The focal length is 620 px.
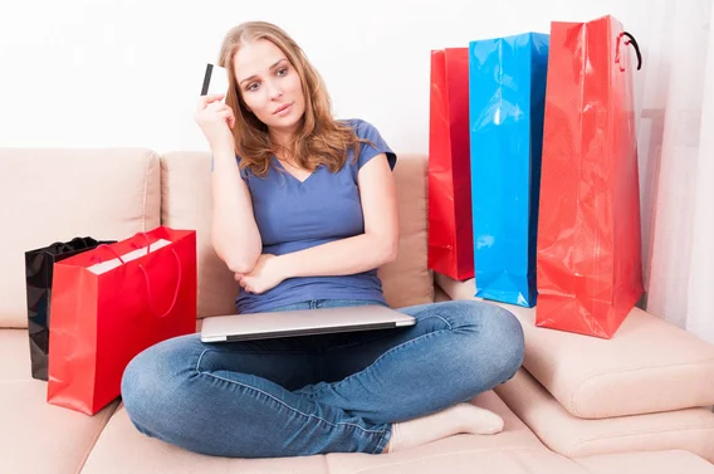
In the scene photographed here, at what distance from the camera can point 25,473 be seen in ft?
3.00

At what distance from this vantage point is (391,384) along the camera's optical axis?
1.08 meters

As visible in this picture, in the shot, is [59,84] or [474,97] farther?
[59,84]

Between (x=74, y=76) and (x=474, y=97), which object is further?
(x=74, y=76)

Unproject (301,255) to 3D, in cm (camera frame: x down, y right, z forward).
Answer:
(4, -12, 134)

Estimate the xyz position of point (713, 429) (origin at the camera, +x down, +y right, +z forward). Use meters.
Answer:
(0.33, 0.62, 1.07)

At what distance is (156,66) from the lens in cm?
173

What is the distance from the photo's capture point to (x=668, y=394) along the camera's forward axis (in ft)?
3.45

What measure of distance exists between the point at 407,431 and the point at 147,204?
870 millimetres

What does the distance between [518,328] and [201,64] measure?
1.16 meters

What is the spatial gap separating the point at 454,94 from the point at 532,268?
45cm

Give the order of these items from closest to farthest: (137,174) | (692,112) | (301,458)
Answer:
(301,458)
(692,112)
(137,174)

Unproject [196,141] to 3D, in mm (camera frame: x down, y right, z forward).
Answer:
(-275, -461, 1786)

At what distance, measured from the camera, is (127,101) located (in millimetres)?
1744

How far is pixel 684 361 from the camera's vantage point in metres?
1.06

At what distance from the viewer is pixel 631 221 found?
131 centimetres

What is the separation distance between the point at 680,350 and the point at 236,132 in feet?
3.42

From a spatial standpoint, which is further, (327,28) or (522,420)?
(327,28)

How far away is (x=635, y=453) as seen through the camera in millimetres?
1022

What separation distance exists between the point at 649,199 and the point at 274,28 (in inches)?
37.4

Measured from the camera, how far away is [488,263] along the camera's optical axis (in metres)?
1.41

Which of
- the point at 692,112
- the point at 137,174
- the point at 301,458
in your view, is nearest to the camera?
the point at 301,458

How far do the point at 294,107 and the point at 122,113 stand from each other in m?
0.61
